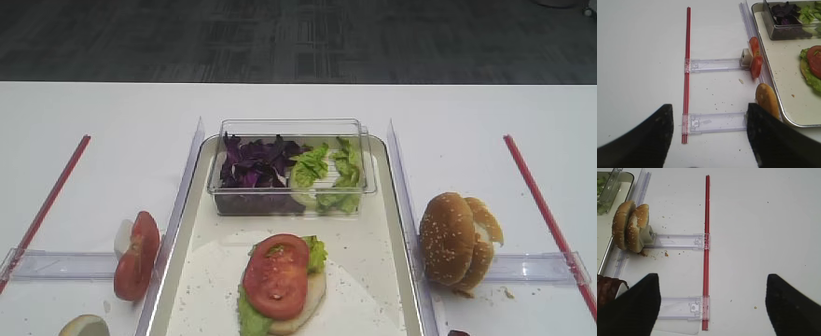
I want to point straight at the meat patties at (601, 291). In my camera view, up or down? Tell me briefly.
Direction: down.

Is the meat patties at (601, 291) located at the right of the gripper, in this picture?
no

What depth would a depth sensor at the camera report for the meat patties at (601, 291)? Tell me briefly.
Looks like 269 mm.

